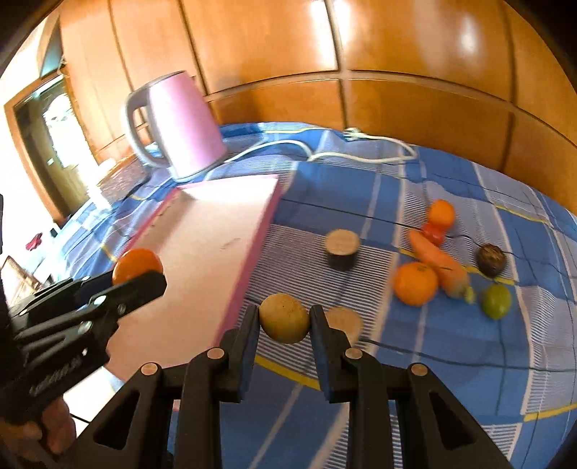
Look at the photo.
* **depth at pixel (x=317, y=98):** 40.8 centimeters.
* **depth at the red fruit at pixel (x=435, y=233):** 20.1 centimeters.
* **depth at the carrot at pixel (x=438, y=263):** 17.1 centimeters.
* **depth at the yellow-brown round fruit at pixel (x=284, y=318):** 10.2 centimeters.
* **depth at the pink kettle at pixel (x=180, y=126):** 35.2 centimeters.
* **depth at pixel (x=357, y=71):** 32.6 centimeters.
